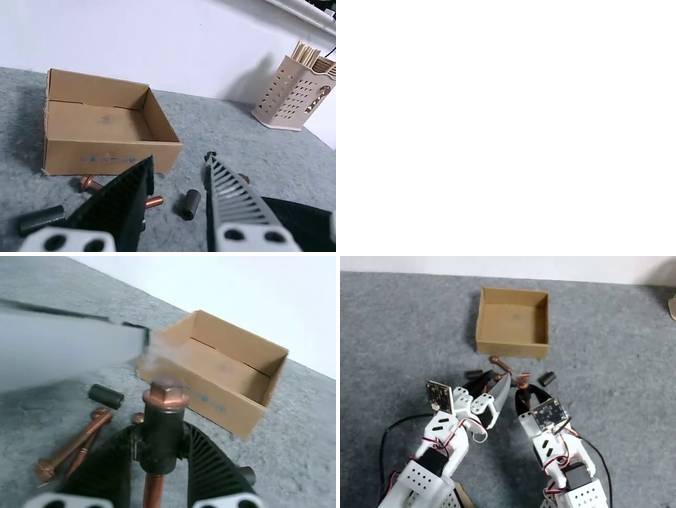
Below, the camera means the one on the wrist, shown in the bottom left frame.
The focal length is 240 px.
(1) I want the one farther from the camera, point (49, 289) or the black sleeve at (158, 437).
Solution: point (49, 289)
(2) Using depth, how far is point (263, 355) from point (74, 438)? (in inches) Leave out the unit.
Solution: 10.9
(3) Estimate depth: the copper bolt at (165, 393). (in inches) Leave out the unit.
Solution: 3.6
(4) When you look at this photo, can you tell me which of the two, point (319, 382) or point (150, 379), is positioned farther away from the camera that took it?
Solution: point (319, 382)
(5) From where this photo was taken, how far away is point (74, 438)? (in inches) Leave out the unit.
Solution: 8.1
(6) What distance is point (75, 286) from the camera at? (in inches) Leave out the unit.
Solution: 17.9
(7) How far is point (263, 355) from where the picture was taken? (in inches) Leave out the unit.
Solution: 13.8
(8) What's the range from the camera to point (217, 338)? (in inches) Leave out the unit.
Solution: 14.8
